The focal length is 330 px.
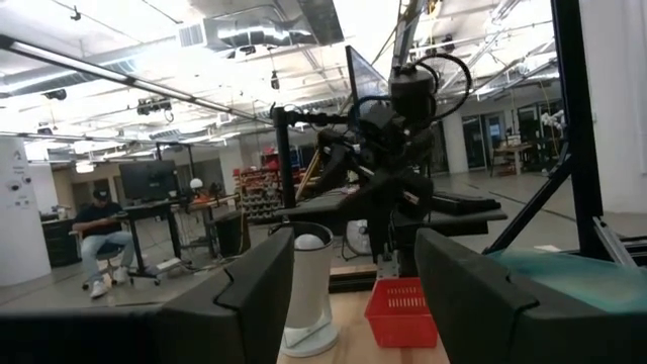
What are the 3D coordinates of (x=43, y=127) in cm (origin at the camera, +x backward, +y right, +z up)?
(-411.2, -356.3, 70.3)

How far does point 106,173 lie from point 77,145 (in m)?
0.522

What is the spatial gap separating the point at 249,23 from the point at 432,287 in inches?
142.16

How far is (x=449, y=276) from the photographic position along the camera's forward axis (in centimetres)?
8.2

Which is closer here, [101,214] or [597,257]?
[597,257]

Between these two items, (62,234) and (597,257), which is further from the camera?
(62,234)

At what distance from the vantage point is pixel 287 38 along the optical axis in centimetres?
338.4

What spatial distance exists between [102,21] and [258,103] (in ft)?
6.594

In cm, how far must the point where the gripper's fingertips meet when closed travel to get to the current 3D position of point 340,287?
59.4

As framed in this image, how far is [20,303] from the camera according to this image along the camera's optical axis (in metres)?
3.080

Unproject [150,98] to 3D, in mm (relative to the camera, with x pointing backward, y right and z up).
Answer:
(-4370, -2353, 1136)

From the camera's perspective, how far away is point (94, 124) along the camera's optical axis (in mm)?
4324

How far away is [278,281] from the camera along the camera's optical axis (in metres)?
0.081

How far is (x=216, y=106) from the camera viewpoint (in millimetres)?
4530

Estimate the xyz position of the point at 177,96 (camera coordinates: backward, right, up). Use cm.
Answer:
(-422.8, -192.0, 112.3)

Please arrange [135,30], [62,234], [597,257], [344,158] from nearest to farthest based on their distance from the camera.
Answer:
1. [344,158]
2. [597,257]
3. [135,30]
4. [62,234]

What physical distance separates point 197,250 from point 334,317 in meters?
3.613

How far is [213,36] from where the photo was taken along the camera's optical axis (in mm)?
3287

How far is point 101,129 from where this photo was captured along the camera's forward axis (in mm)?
4347

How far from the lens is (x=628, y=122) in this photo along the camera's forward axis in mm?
2767

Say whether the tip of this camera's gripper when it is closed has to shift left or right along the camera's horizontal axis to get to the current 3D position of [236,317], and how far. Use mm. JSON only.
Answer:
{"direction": "left", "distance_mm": 25}

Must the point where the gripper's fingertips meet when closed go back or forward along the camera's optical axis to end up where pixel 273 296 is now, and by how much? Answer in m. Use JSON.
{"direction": "back", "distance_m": 0.032}

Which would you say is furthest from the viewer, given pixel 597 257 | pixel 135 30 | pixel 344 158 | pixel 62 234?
pixel 62 234

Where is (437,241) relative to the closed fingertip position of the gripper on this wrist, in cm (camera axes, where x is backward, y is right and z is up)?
(1.6, 2.1, 0.3)

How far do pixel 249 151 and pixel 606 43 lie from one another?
3969 mm

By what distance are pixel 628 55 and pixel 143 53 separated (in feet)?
14.436

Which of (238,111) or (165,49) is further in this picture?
(238,111)
